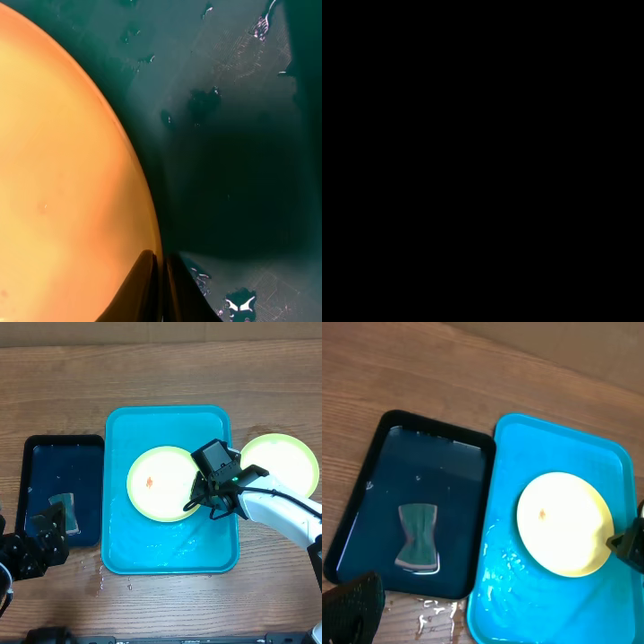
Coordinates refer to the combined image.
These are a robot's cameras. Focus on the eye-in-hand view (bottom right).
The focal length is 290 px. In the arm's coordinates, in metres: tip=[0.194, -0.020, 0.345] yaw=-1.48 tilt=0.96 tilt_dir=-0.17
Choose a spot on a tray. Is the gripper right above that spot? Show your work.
Tray: at (542, 608)
Spot straight below the gripper: (431, 615)
Gap right in the picture ≈ 0.163 m
Gap up in the picture ≈ 0.013 m
Picture right, in the arm's axes = (cos(yaw), sin(yaw)) = (cos(-1.48), sin(-1.48)) = (0.091, -0.996)
Picture up, in the arm's axes = (-sin(yaw), cos(yaw)) = (0.996, 0.091)
Move = gap right * picture right + gap up * picture up = 0.163 * (0.091, -0.996) + 0.013 * (0.996, 0.091) = (0.028, -0.161) m
New position = tip + move = (0.194, -0.020) + (0.028, -0.161) = (0.222, -0.181) m
Length of the move = sqrt(0.028^2 + (-0.161)^2) = 0.163 m
Lined up (within 0.02 m)? 0.163 >= 0.02, so no
